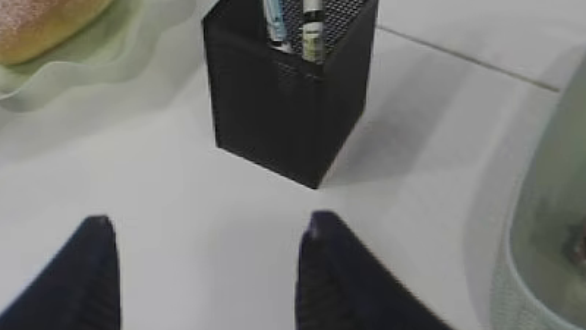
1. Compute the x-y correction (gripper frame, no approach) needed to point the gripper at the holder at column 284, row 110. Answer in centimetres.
Shift 4.8 centimetres to the right and 10.2 centimetres down.
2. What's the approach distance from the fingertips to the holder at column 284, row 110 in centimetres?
I'd say 24.8 centimetres.
